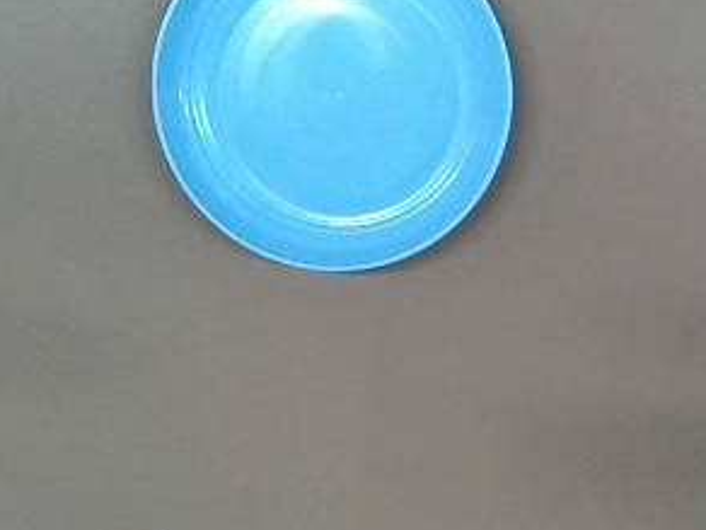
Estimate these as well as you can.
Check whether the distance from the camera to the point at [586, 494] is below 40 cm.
No
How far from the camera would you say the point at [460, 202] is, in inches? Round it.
21 in
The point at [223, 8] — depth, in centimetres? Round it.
53 cm
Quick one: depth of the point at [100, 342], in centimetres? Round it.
59 cm
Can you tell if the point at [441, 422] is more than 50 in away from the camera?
No
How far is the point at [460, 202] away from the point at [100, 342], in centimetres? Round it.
23 cm
